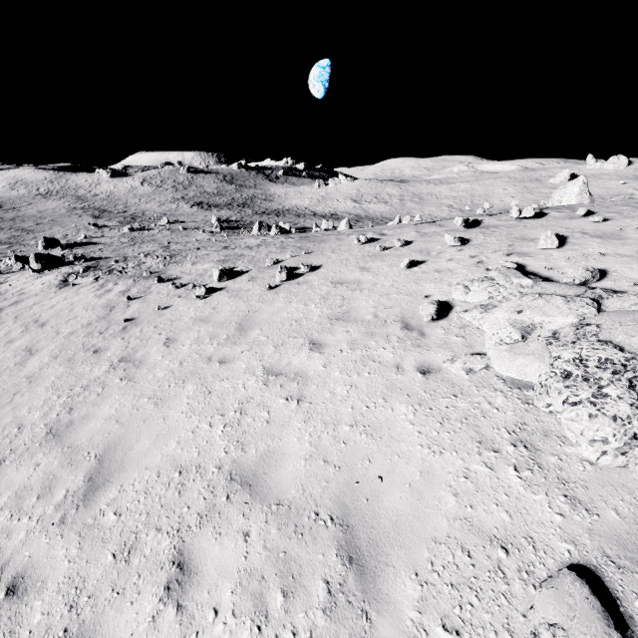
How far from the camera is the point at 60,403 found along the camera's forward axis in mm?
6766

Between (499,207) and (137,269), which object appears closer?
(137,269)

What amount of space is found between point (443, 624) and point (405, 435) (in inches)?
76.8

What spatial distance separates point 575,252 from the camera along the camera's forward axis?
7703 mm

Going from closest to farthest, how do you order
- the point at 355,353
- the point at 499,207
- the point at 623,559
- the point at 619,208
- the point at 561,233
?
the point at 623,559 < the point at 355,353 < the point at 561,233 < the point at 619,208 < the point at 499,207

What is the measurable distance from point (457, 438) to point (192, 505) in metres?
3.61

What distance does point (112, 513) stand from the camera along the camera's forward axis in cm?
434

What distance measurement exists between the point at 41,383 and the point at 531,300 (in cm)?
1064

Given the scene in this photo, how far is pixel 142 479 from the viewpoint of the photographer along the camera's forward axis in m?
4.73

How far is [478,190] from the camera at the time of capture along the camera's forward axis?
65688 millimetres

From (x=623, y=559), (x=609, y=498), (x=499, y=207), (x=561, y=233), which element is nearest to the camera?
(x=623, y=559)

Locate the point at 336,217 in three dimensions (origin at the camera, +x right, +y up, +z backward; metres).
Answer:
(3.00, 17.43, -54.94)

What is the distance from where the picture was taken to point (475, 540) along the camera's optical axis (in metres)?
3.21

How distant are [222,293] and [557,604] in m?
10.3

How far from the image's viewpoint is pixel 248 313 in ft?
29.3

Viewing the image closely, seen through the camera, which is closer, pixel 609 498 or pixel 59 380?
pixel 609 498

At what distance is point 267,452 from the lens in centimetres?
470

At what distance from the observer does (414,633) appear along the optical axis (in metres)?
2.75

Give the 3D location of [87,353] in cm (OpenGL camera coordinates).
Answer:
(-618, -92, -851)

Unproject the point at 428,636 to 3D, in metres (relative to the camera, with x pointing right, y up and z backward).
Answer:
(0.93, -2.71, -2.72)

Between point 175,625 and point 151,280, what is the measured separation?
13.6 metres

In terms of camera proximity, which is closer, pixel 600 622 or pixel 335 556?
pixel 600 622

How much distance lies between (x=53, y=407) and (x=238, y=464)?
191 inches
